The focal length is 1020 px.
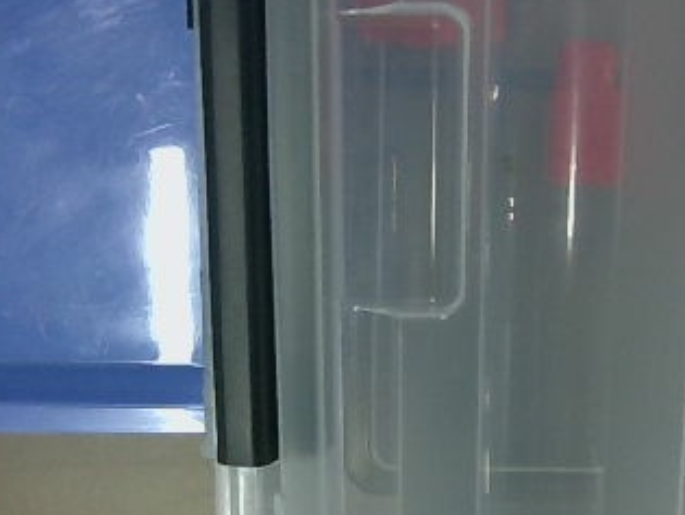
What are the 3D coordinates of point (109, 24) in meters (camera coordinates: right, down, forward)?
(-0.101, -0.101, 0.464)

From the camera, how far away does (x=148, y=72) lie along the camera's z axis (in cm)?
46.7

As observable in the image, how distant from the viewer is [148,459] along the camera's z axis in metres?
0.502

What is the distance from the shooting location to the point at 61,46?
468 mm

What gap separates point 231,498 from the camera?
12.20 inches

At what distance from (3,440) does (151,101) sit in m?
0.182

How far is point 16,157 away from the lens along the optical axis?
1.568ft

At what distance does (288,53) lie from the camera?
0.289m

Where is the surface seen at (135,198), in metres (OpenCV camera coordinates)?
(-0.094, -0.026, 0.478)

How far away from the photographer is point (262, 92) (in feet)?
0.946

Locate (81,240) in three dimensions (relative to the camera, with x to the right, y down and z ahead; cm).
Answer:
(-12.0, -0.7, 48.3)

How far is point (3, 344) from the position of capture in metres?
0.495

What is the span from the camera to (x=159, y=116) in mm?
470
